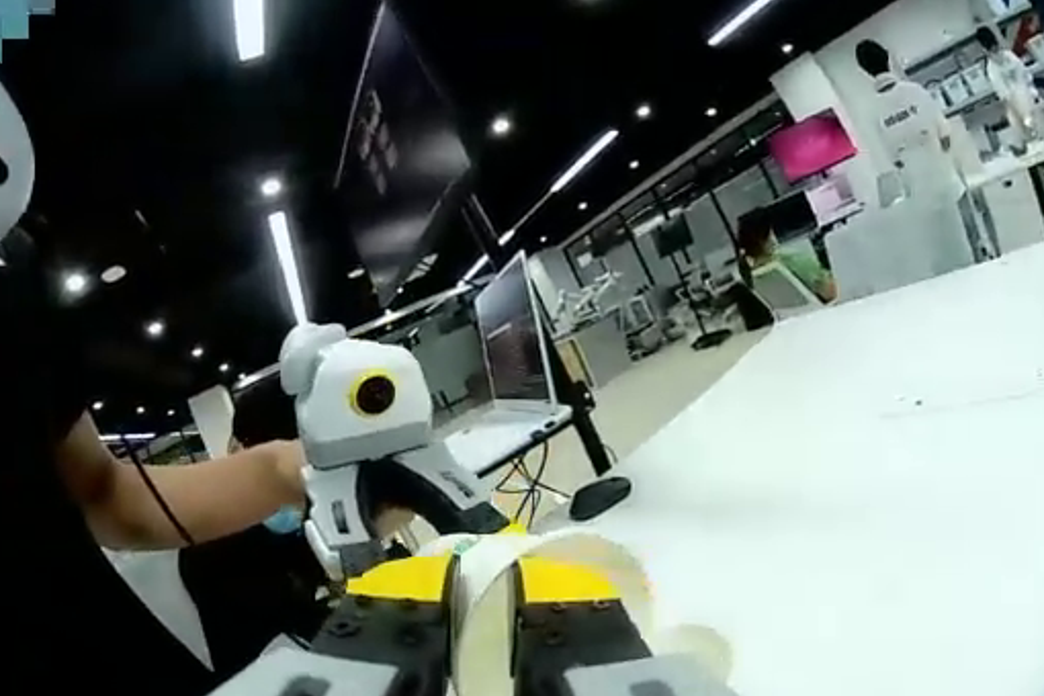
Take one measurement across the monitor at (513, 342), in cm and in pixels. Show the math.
Real size ≈ 23.1 cm
Opposite edges: (498, 272), (526, 400)
Size in pixels = √((526 − 498)² + (400 − 272)²) = 131 px
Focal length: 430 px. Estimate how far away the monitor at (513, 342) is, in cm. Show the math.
Distance = focal length × real size / size in pixels = 430 × 23.1 / 131 = 75.8 cm
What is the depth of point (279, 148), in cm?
226.0
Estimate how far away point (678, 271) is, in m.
4.674
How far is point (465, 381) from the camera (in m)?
5.015
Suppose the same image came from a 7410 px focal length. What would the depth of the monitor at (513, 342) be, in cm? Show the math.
Distance = focal length × real size / size in pixels = 7410 × 23.1 / 131 = 1306.6 cm
